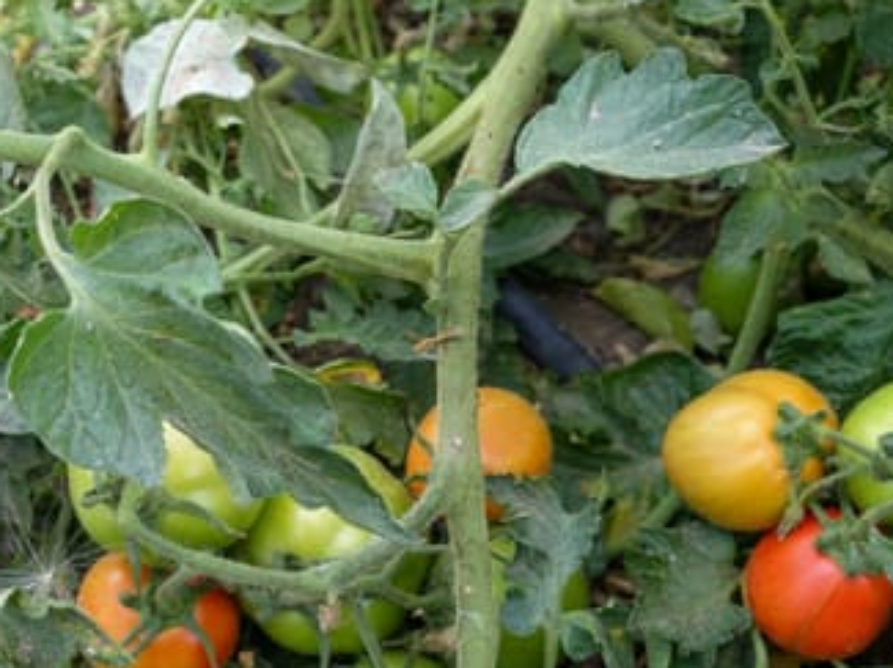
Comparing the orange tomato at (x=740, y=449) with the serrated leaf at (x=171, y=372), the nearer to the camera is the serrated leaf.
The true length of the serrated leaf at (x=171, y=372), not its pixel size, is 5 inches.
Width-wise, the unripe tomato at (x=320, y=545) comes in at 3 inches.
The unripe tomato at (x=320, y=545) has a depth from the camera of 34 inches.
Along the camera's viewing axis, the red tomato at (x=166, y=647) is 34 inches out.
